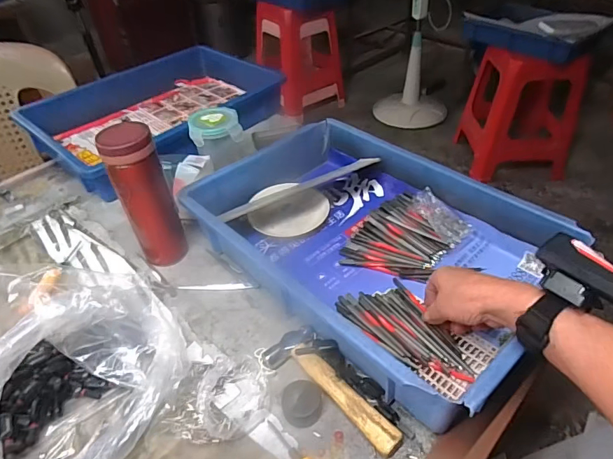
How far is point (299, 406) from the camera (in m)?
0.404
